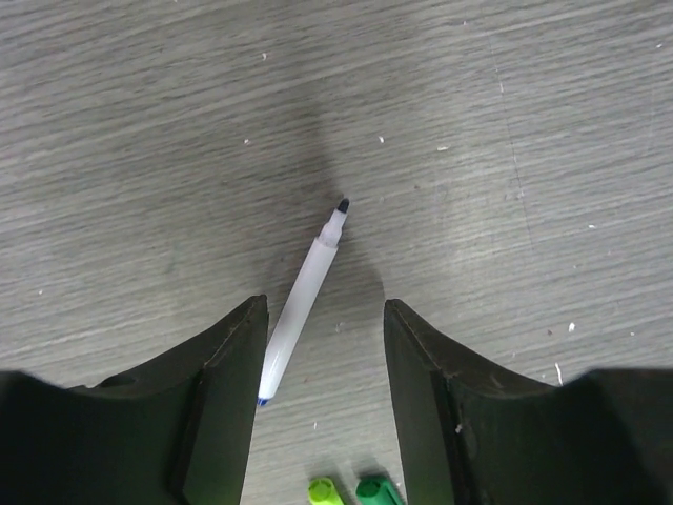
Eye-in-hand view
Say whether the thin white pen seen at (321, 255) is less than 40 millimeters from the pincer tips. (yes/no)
yes
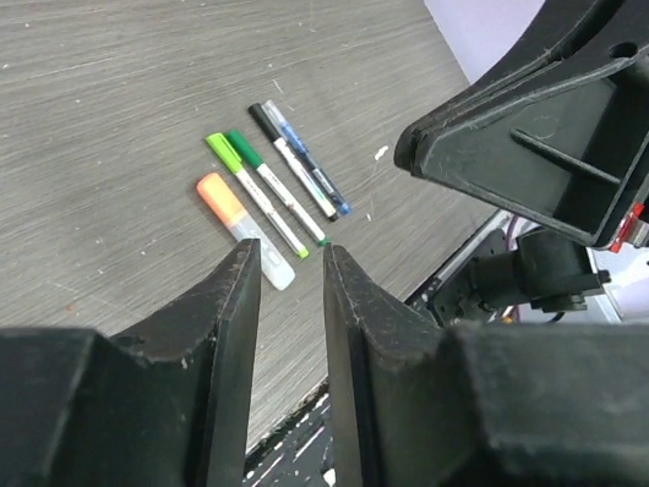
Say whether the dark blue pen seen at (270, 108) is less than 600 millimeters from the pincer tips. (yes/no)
yes
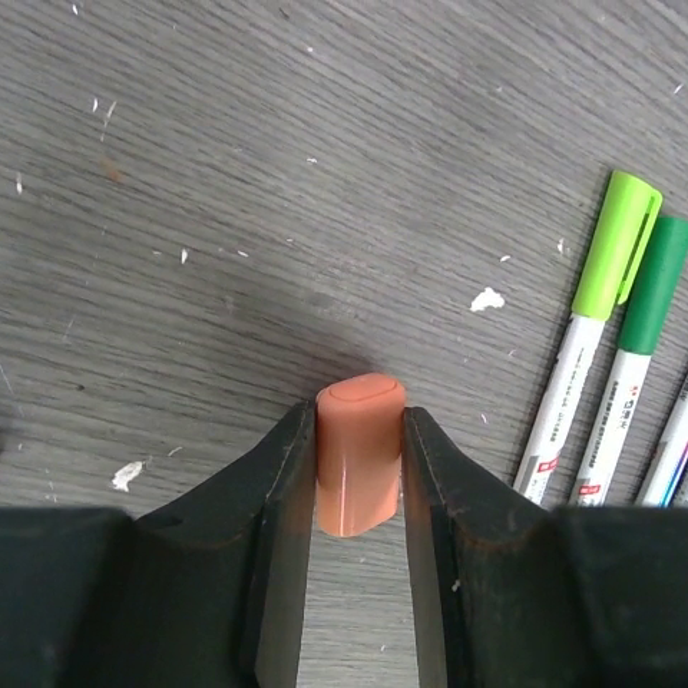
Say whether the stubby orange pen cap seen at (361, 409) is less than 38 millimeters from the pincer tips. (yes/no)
yes
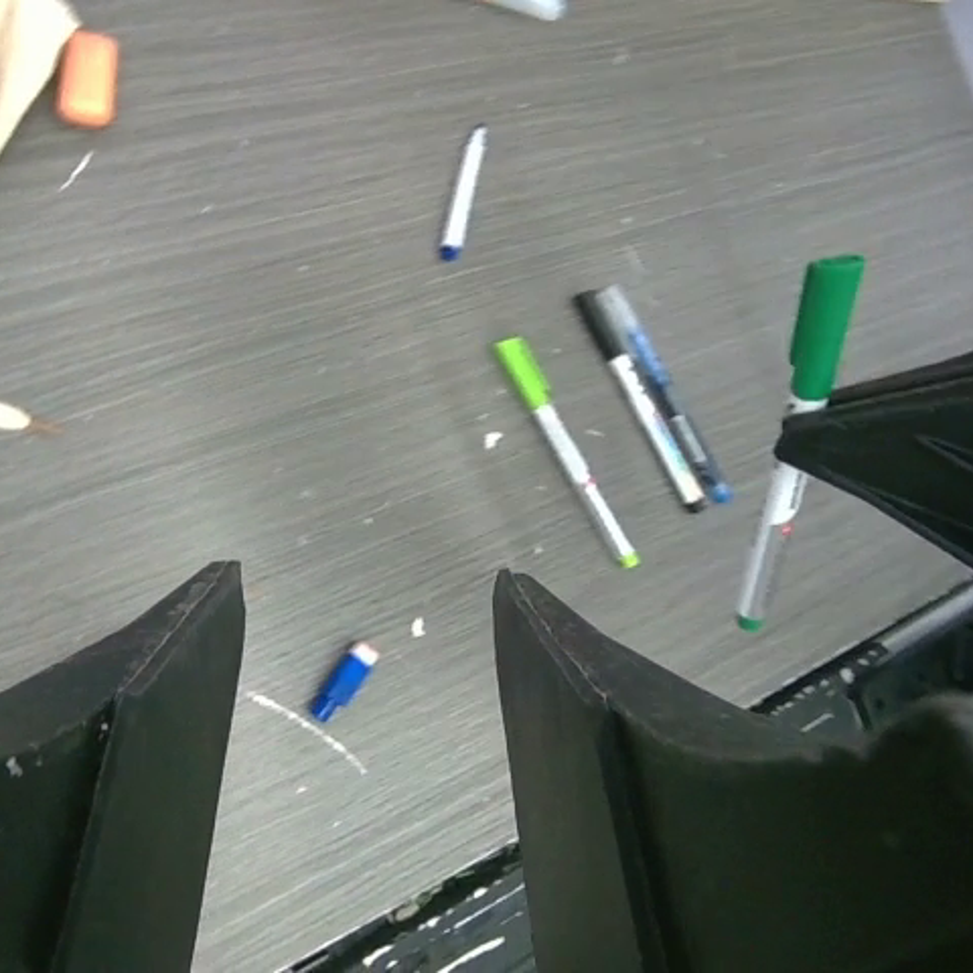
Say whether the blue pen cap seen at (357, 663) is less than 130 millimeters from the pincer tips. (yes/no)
no
